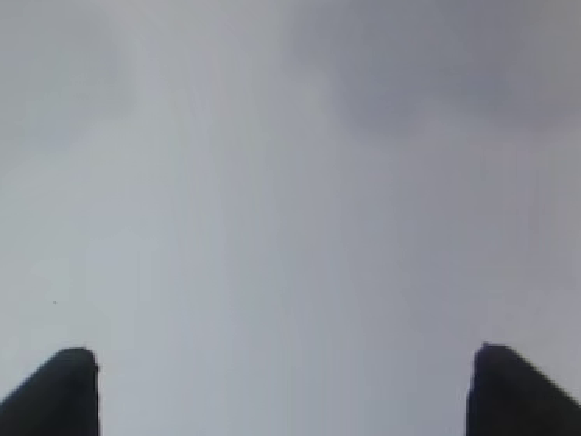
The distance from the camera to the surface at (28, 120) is 257mm.
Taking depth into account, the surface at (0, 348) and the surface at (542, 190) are 198mm apart.
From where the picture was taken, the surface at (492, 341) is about 280mm away.
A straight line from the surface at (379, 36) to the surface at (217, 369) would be 130mm long.
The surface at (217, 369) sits 274mm from the camera.
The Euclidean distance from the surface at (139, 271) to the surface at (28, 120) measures 64mm.
